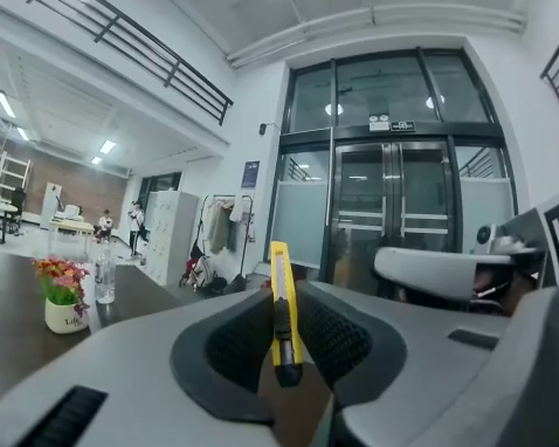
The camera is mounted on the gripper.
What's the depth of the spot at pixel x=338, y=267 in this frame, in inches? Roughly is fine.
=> approx. 86 inches
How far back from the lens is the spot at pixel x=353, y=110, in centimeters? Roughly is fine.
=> approx. 223 centimeters
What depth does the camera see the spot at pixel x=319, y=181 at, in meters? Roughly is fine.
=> approx. 2.40 meters
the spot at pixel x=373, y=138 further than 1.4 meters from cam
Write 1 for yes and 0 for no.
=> 1
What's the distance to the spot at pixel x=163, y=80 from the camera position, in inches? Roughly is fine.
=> approx. 70 inches
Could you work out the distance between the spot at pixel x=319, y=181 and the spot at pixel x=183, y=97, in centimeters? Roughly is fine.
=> approx. 248 centimeters
